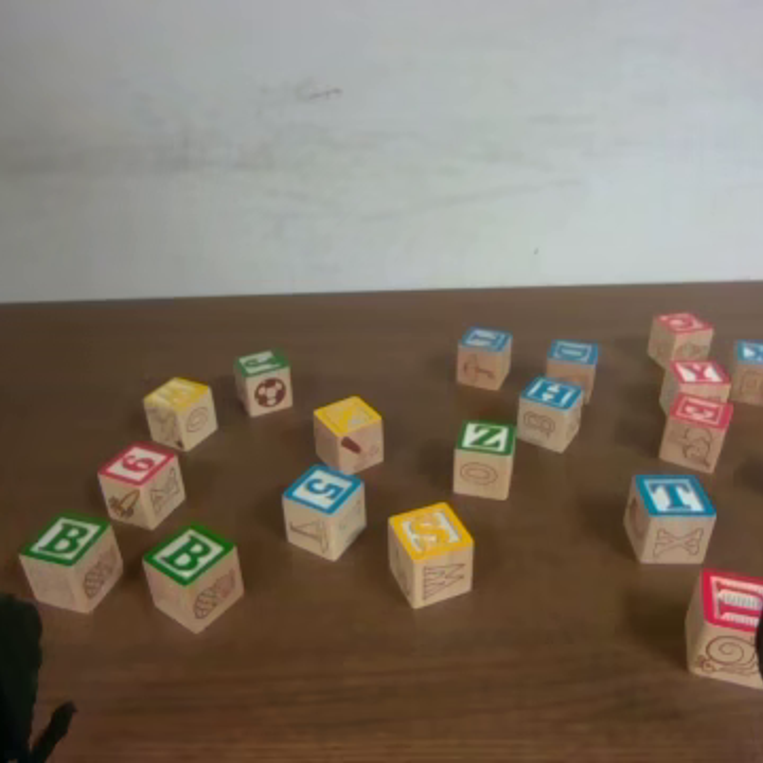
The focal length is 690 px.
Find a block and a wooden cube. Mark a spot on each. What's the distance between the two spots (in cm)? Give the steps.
Block: at (431, 547), depth ≈ 30.0 cm
Wooden cube: at (191, 564), depth ≈ 29.5 cm
Gap in the image plane ≈ 10.3 cm
Depth gap = 30.0 − 29.5 = 0.5 cm
Total distance = √(gap in the image plane² + depth gap²) = √(10.3² + 0.5²) = 10.3 cm
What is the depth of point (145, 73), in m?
0.53
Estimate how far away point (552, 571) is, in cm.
32.8
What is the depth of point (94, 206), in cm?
58.6
